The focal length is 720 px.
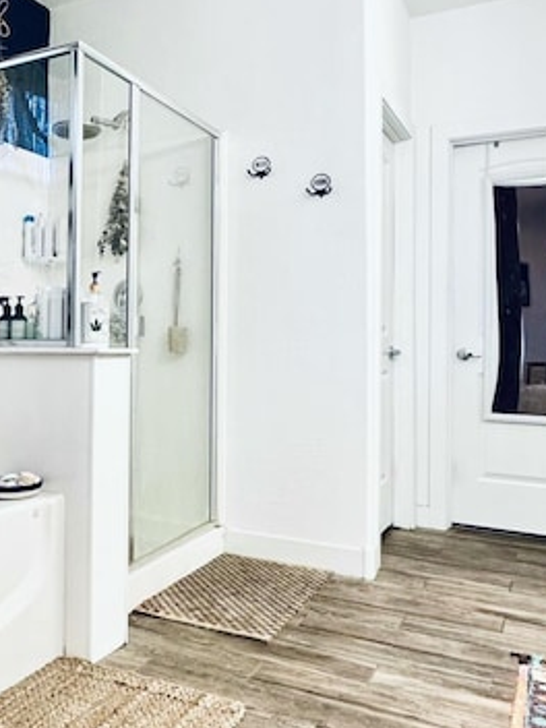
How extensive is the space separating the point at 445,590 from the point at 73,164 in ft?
7.34

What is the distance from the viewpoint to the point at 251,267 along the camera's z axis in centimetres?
340

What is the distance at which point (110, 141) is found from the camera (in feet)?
8.78

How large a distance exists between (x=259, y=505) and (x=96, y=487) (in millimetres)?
1299

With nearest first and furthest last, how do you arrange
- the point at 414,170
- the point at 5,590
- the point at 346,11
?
the point at 5,590, the point at 346,11, the point at 414,170

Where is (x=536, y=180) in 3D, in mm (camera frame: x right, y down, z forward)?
(1315, -968, 4032)

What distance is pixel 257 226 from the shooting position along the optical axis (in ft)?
11.1

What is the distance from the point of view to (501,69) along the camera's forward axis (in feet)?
13.1

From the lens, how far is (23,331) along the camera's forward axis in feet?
8.15

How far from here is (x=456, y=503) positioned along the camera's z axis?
420cm

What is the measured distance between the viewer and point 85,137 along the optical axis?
252 cm

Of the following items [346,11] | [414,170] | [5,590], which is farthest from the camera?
[414,170]

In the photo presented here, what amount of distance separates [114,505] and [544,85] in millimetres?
3097

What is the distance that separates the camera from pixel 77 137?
2.47 metres

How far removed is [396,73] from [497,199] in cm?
89

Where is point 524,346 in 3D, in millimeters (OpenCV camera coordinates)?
(1251, -109, 4076)

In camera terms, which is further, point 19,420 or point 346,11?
point 346,11

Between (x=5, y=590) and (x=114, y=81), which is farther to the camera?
(x=114, y=81)

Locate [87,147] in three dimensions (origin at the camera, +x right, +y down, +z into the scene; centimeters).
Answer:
(-69, -80, 254)

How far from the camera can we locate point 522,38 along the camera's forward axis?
397 centimetres

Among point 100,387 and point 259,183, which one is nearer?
point 100,387

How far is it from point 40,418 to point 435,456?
2482mm

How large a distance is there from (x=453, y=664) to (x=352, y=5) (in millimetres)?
2599
